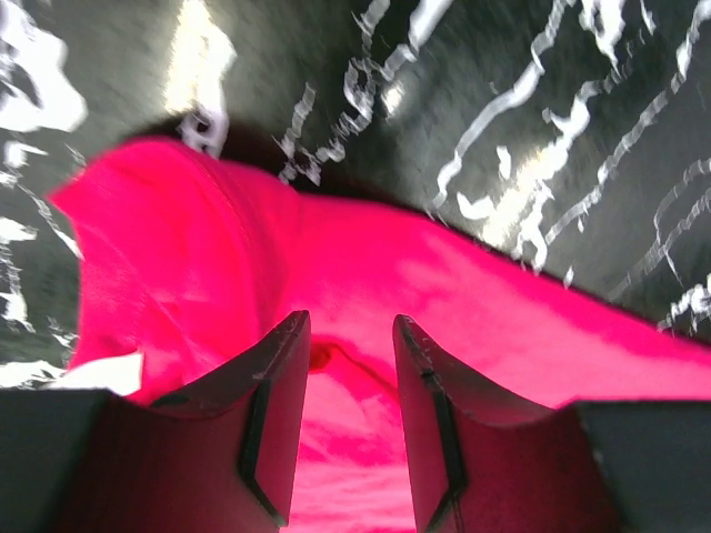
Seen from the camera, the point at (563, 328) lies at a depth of 209 mm.
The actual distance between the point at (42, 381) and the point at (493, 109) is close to 238 mm.
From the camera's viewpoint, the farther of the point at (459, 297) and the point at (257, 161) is the point at (459, 297).
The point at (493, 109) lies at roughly 155 mm from the camera.
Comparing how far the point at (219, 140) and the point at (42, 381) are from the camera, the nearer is the point at (219, 140).
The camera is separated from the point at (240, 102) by 148 mm.
